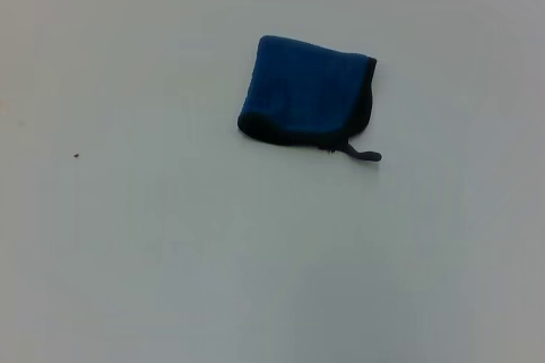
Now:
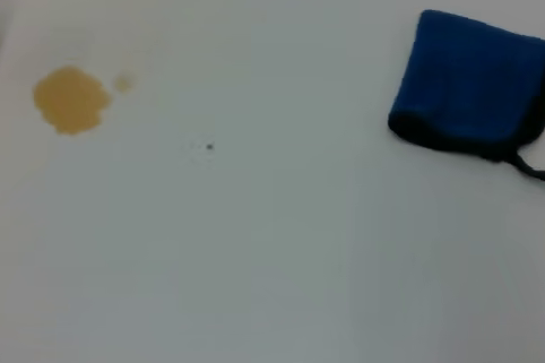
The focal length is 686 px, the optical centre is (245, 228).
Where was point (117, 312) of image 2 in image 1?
out of view
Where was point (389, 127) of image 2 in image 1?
[239, 128]
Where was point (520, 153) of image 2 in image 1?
[351, 142]
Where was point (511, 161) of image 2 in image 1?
[343, 149]
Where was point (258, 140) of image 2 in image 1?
[122, 147]
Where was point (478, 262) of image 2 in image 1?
[324, 232]
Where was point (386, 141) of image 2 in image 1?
[237, 142]
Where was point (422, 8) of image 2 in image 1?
[262, 35]
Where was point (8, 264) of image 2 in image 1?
out of view
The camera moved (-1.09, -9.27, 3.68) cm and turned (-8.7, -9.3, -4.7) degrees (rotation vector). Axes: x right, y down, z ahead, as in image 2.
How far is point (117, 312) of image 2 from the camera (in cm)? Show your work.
In image 1: out of view, so can't triangulate
Depth by eye ≈ 49.2 cm
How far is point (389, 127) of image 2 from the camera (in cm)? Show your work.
In image 1: (239, 128)
Lens distortion: small
With the camera's turn undone = (239, 128) rotated by (8.7, 9.3, 4.7) degrees = (366, 21)
Parallax in y = 21 − 127 = -106 px
Pixels from centre = 21 − 228 = -207 px
Depth = (focal length × move down − pixels from centre × move ahead) / parallax = (686 × (-9.27) − (-207) × 3.68) / (-106) = (-6359.22 − (-761.76)) / (-106) = -5597.46 / (-106) = 52.8 cm
